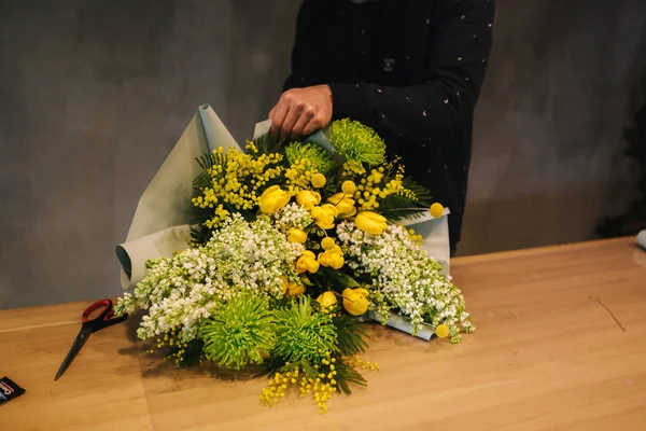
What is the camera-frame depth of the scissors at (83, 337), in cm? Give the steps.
Edge pixels: (53, 379), (127, 314)
Physical span parallel to the image plane ≈ 16.4 cm
Span in pixels = √((127 − 53)² + (379 − 314)²) = 98 px
Focal length ≈ 620 px
Distance from the camera = focal length × physical span / span in pixels = 620 × 16.4 / 98 = 103.8 cm
